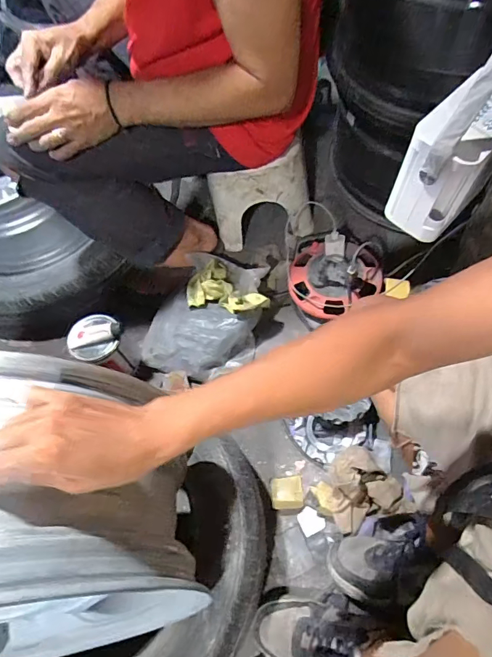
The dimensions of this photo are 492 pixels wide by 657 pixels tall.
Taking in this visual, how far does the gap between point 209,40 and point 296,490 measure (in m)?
0.748

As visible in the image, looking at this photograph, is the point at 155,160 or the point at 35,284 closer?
the point at 155,160

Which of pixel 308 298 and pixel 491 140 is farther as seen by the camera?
pixel 308 298

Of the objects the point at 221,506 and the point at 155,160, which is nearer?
the point at 221,506

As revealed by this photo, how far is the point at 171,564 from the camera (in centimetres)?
42.7

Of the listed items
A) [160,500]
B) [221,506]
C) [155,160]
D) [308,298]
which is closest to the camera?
[160,500]

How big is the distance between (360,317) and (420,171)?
0.295 meters

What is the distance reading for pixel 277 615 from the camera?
62.6 centimetres

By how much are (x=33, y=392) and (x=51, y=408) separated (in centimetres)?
3.1

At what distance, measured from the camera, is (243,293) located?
0.930m

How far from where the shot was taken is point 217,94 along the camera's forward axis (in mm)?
614

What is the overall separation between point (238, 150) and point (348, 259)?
1.000 ft

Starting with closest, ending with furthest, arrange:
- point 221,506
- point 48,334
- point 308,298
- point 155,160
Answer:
point 221,506 → point 155,160 → point 308,298 → point 48,334

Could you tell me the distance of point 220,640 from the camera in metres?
0.545

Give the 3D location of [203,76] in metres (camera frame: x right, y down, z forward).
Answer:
(-0.055, -0.353, 0.615)

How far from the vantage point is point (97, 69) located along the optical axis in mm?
997

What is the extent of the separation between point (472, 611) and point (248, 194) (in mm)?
808

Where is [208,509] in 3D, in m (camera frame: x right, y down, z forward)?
(-0.054, 0.281, 0.645)

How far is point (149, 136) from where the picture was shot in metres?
0.709

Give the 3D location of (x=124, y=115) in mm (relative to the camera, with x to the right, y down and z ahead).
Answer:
(-178, -321, 671)

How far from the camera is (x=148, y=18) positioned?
2.161ft

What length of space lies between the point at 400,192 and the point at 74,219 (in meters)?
0.585

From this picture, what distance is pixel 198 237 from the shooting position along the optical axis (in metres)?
0.972
